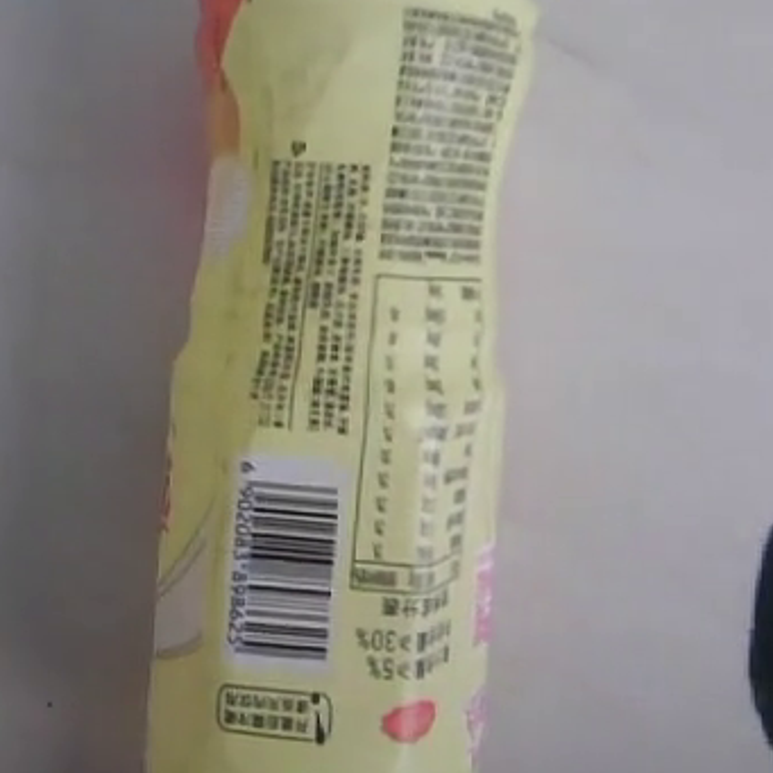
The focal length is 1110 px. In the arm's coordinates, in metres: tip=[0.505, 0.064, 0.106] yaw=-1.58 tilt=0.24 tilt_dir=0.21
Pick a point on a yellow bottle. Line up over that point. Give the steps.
Yellow bottle: at (325, 590)
Going straight down, the gripper lands at: (321, 452)
Error right in the picture ~ 0.001 m
Error up in the picture ~ -0.023 m
Picture right, in the arm's axes = (cos(yaw), sin(yaw)) = (cos(-1.58), sin(-1.58)) = (-0.009, -1.000)
Picture up, in the arm's axes = (-sin(yaw), cos(yaw)) = (1.000, -0.009)
Move = error right * picture right + error up * picture up = 0.001 * (-0.009, -1.000) + (-0.023) * (1.000, -0.009) = (-0.023, -0.001) m
Target = tip + move = (0.505, 0.064) + (-0.023, -0.001) = (0.482, 0.063) m
Distance to move = sqrt((-0.023)**2 + (-0.001)**2) = 0.023 m
Lined up to begin with (within 0.02 m)? 0.023 >= 0.02, so no
